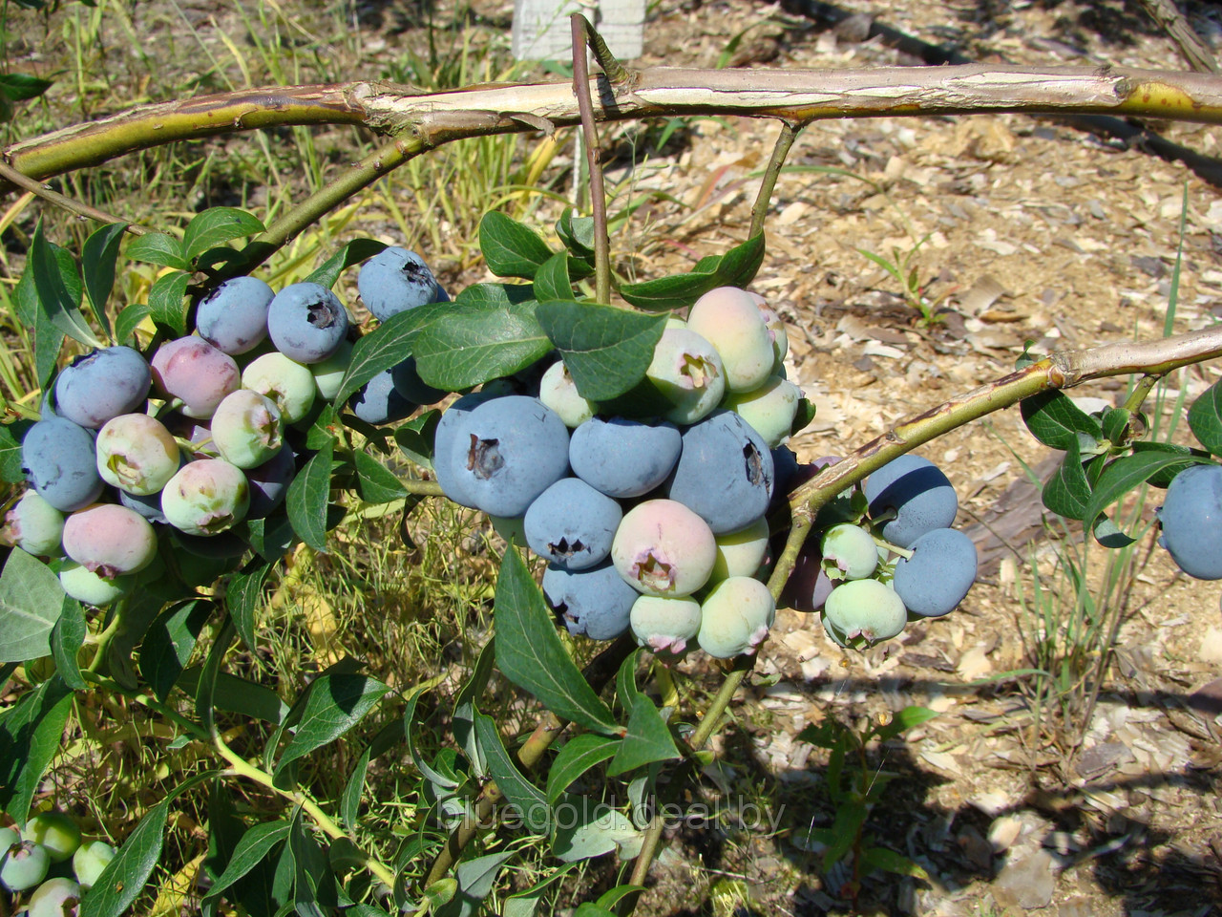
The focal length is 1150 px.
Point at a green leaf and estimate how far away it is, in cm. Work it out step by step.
Pixel: (541, 650)
Endpoints: (502, 560), (600, 732)
Apparent size = √((600 − 502)² + (732 − 560)²) = 198 px
Real size ≈ 2.9 cm
Depth = focal length × real size / apparent size = 1150 × 2.9 / 198 = 16.8 cm
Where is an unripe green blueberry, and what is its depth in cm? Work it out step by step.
Pixel: (734, 335)
Endpoints: (710, 290), (760, 384)
Apparent size = √((760 − 710)² + (384 − 290)²) = 106 px
Real size ≈ 1.6 cm
Depth = focal length × real size / apparent size = 1150 × 1.6 / 106 = 17.4 cm
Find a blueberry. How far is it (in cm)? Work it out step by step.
Pixel: (505, 455)
Endpoints: (443, 488), (563, 422)
Apparent size = √((563 − 443)² + (488 − 422)²) = 137 px
Real size ≈ 1.9 cm
Depth = focal length × real size / apparent size = 1150 × 1.9 / 137 = 15.9 cm
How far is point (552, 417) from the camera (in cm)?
16.5
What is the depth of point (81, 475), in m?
0.174
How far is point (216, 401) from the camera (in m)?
0.179
